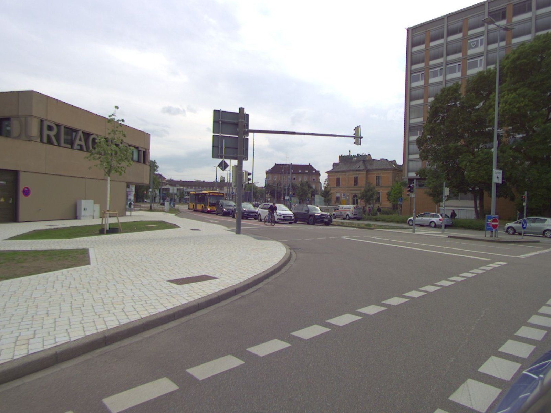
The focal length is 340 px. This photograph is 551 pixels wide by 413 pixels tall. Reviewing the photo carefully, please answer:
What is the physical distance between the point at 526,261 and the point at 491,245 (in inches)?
204

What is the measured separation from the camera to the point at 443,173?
37463 mm

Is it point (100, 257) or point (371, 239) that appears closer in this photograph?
point (100, 257)

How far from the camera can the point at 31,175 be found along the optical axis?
19.5 meters

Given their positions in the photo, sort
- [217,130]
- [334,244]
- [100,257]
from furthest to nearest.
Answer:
[217,130] > [334,244] > [100,257]

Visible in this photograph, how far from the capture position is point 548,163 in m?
35.3

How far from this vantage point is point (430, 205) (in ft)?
189

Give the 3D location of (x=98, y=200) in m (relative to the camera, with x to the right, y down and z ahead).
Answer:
(-13.38, -0.46, 25.18)

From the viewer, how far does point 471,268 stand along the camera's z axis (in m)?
8.68

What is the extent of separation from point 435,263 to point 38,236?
1485 cm

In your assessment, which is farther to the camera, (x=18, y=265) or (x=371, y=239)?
(x=371, y=239)

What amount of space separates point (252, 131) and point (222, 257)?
981cm

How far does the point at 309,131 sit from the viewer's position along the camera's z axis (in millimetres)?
19105

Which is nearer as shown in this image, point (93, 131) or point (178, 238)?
point (178, 238)

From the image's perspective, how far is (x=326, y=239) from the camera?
14965mm

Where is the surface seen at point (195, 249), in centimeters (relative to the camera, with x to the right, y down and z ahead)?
(-252, 130, 1060)

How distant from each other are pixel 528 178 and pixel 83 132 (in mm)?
41224

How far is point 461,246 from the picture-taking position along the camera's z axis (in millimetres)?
13471

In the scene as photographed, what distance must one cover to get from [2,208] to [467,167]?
40.7 meters

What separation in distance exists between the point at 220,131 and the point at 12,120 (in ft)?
43.5

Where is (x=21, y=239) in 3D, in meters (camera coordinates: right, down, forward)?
(-9.53, 1.20, 12.42)

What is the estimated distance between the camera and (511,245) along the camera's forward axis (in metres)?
15.3

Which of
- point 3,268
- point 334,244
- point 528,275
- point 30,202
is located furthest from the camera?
point 30,202
